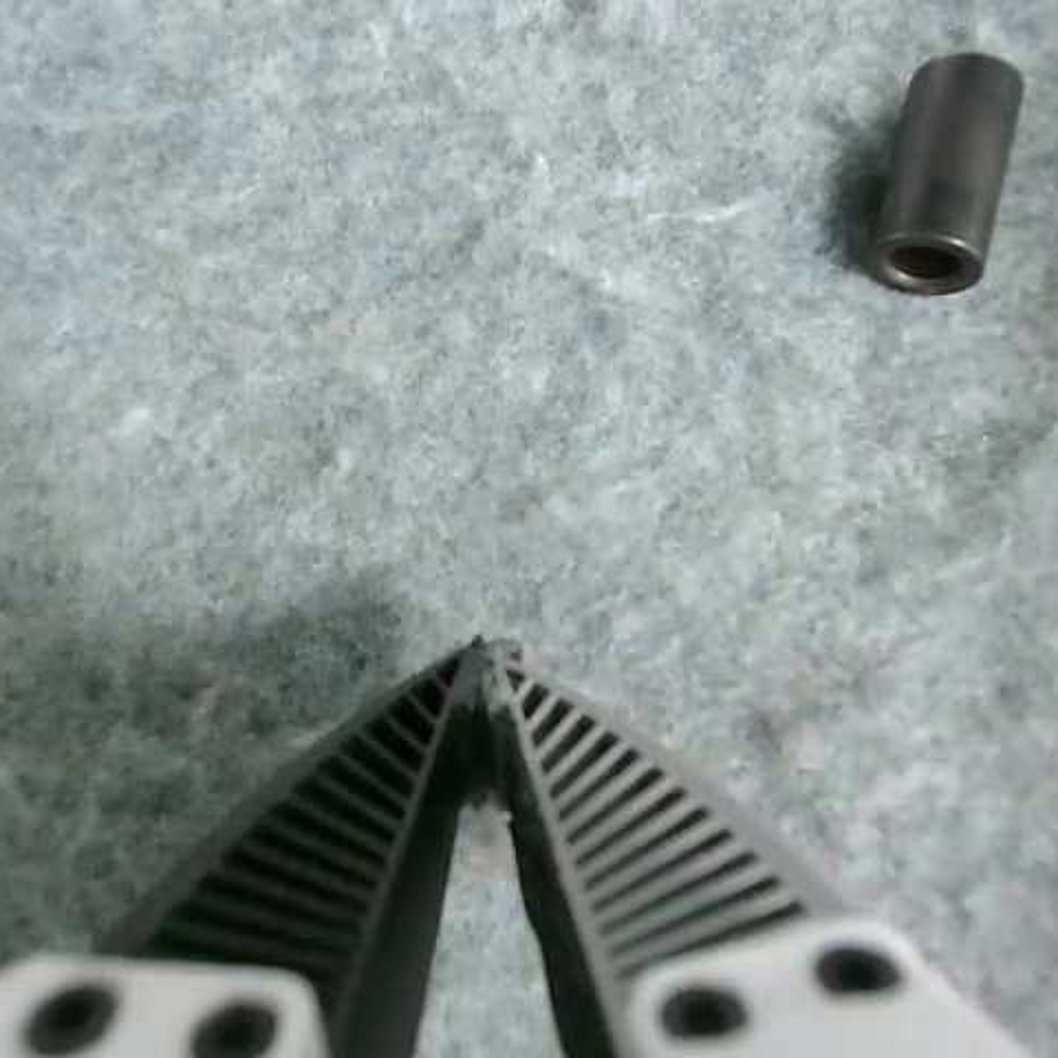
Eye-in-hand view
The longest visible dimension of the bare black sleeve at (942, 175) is 4cm.
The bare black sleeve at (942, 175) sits 15cm from the camera.
